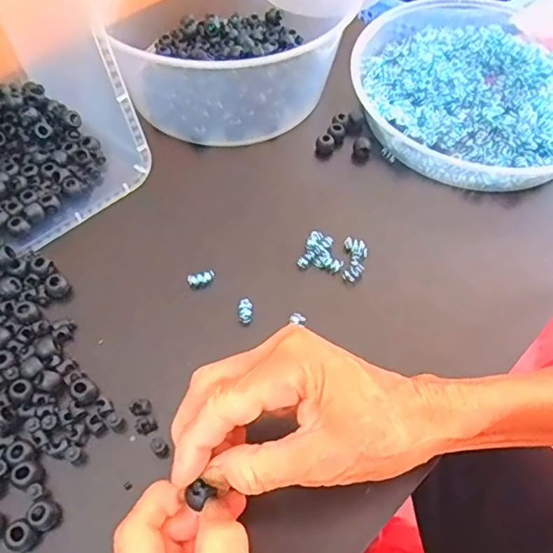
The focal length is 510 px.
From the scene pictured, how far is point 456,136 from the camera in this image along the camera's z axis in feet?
1.441

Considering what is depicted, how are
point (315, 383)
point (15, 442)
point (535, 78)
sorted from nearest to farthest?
point (315, 383) → point (15, 442) → point (535, 78)

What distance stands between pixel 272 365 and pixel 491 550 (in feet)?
1.213

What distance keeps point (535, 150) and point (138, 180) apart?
32.4 centimetres

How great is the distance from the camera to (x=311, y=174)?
17.61 inches

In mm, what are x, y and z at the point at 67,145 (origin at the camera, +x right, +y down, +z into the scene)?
(-169, -106, 413)

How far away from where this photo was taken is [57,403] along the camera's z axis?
31.6 cm

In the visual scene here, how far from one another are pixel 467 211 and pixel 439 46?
0.174 metres

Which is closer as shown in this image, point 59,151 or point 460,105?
point 59,151

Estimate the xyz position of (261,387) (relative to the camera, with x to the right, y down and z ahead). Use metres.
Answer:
(-0.007, 0.050, 0.229)

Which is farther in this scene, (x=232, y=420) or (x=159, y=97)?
(x=159, y=97)

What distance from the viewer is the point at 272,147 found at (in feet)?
1.472

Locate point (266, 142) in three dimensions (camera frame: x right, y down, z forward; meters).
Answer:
(-0.009, -0.118, 0.448)

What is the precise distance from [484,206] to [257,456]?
0.298 metres

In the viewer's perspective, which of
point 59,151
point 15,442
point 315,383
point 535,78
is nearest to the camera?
point 315,383

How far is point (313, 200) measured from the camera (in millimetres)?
445

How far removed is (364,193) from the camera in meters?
0.439

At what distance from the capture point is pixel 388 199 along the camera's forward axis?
0.433m

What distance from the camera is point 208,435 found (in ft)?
0.759

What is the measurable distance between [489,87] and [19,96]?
0.412 metres

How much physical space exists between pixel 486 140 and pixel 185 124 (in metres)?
0.258

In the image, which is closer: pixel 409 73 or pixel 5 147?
pixel 5 147

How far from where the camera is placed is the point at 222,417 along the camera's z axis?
0.758ft
